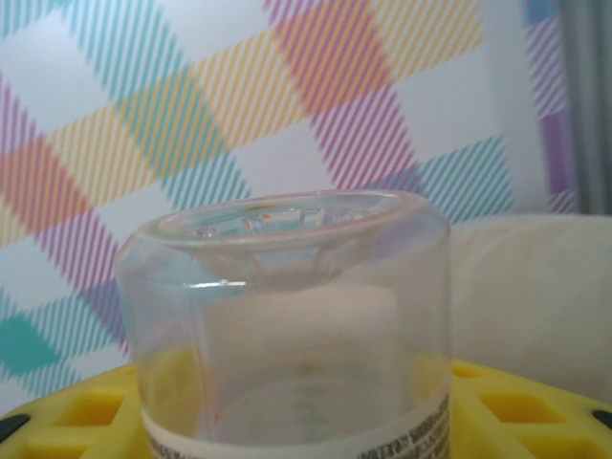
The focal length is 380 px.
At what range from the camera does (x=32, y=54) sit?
0.354 meters

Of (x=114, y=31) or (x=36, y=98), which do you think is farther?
(x=36, y=98)

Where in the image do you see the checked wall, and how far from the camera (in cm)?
[191, 115], 37.6 cm

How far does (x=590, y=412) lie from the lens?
0.202 ft

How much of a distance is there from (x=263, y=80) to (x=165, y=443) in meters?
0.353

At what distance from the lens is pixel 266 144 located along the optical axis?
1.272ft

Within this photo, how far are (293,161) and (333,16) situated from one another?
139 mm

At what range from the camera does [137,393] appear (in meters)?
0.070

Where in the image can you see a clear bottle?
(296,316)

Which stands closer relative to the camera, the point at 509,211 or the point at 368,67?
the point at 368,67

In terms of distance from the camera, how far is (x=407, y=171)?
1.306 feet

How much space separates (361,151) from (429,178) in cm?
8.0

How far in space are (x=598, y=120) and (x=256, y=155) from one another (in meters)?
0.326

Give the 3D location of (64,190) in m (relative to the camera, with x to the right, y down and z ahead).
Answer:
(-0.262, -0.044, 0.412)

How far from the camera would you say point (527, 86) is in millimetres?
360

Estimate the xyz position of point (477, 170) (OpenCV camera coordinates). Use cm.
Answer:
(18.7, -6.4, 39.6)

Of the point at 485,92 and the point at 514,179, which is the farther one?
the point at 514,179

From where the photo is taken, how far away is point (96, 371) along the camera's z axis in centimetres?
52.5

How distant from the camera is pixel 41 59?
1.168 feet
